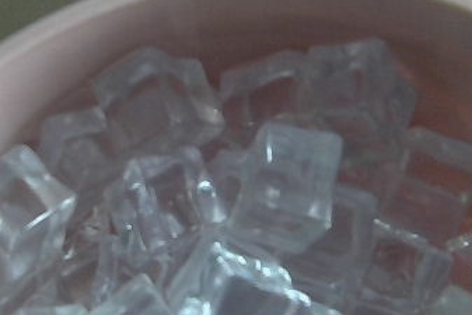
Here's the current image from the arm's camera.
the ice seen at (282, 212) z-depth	6 inches.
